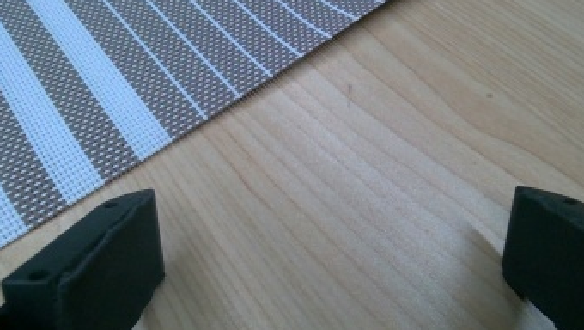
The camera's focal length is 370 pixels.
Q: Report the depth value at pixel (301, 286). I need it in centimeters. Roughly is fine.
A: 12 centimeters
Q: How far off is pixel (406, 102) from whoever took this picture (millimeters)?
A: 155 millimeters
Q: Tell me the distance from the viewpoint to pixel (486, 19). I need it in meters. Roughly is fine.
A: 0.18 meters
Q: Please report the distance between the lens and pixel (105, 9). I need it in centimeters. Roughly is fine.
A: 19 centimeters
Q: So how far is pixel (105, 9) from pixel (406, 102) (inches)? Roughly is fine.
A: 6 inches
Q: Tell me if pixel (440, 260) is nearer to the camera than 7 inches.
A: yep
